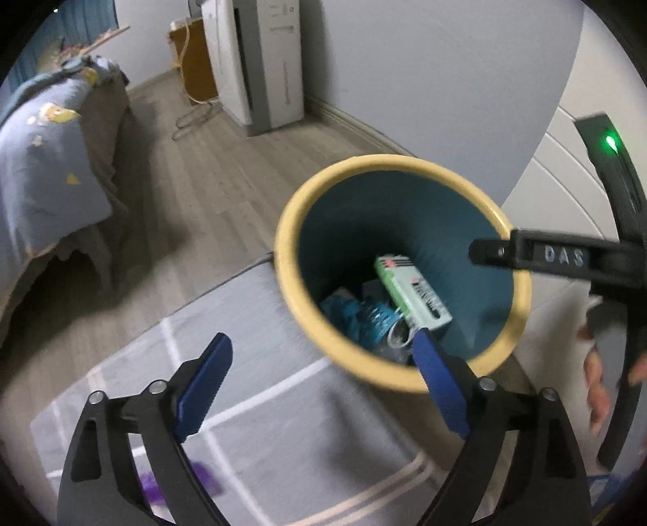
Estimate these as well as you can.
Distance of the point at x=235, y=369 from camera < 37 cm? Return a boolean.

True

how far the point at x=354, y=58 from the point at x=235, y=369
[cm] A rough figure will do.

About 78 cm apart.

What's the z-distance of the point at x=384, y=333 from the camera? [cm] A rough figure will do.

About 32 cm from the camera.

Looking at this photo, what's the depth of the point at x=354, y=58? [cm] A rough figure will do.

Its depth is about 52 cm.

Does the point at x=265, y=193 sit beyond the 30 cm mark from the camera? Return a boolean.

True

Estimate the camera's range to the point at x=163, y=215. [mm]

590 mm from the camera.

